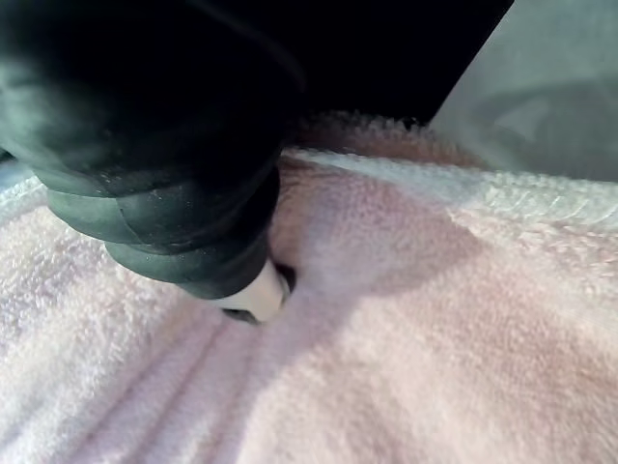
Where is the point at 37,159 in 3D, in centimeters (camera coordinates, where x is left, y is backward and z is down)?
(5.5, -6.1, -1.8)

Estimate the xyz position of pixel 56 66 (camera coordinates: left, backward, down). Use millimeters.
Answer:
(32, -37, -23)

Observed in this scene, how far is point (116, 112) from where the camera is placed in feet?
0.18

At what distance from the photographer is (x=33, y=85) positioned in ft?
0.13

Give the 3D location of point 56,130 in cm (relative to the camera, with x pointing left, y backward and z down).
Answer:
(4.5, -5.4, -2.1)

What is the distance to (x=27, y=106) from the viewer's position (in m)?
0.05

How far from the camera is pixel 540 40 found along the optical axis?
6.01 inches

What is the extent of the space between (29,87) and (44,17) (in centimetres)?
1.1

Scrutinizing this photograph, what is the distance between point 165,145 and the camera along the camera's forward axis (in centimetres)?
6.5

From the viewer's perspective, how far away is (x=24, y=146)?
58 mm

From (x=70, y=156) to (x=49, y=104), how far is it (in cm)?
1.4

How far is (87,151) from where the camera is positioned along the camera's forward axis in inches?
2.31

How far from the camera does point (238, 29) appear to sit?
0.04 meters

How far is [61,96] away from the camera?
0.05 meters
